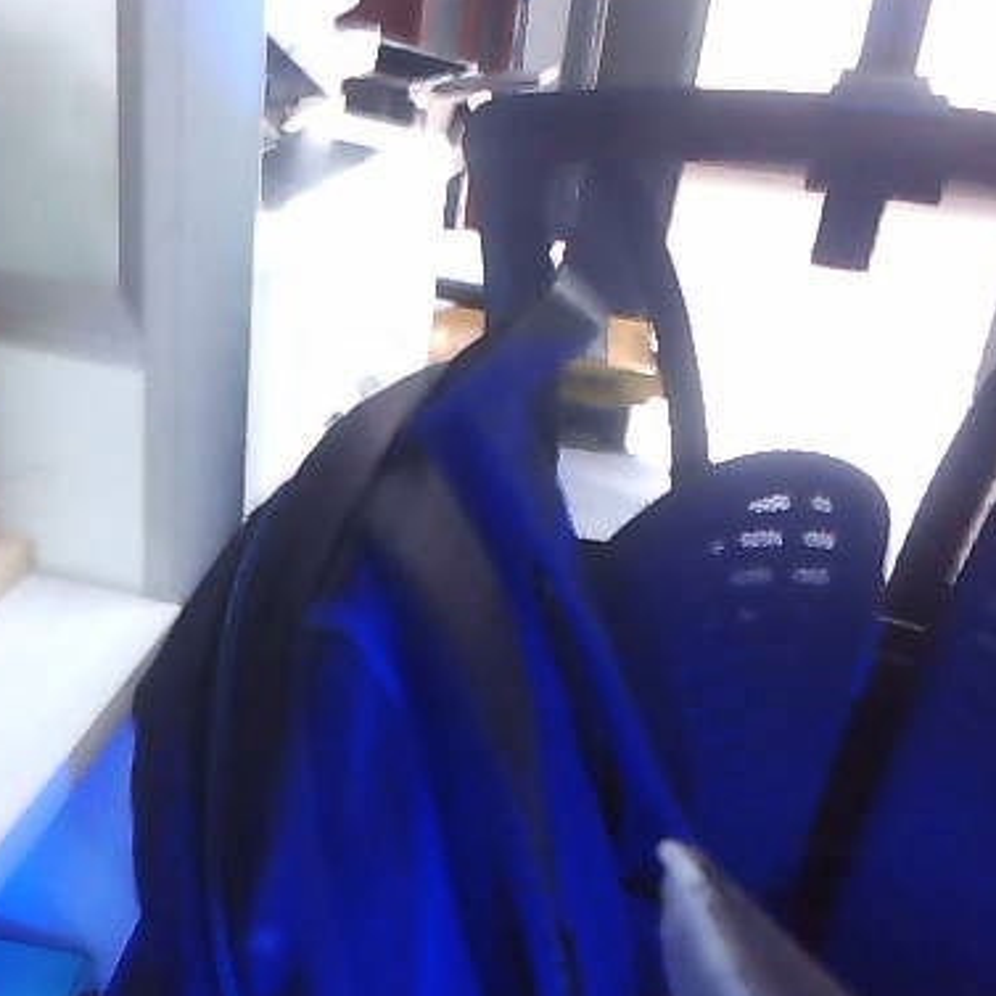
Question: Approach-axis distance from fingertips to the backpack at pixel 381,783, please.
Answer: 8.2 in.

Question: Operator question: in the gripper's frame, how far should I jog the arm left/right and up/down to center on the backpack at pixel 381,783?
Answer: 1.0 in right; 8.0 in down.

